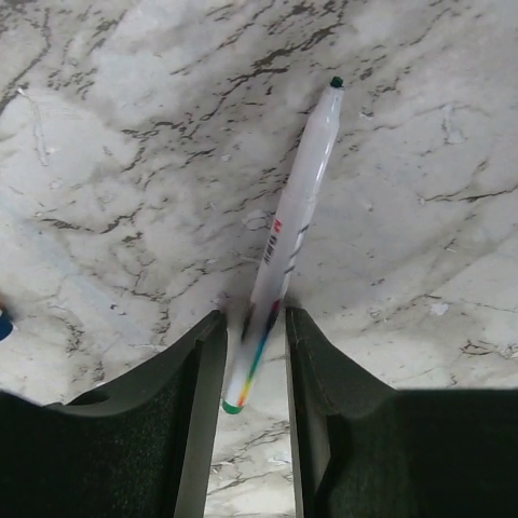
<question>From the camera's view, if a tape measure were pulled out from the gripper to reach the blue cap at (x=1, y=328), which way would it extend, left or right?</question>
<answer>Left</answer>
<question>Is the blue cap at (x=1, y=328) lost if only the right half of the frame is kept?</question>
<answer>Yes</answer>
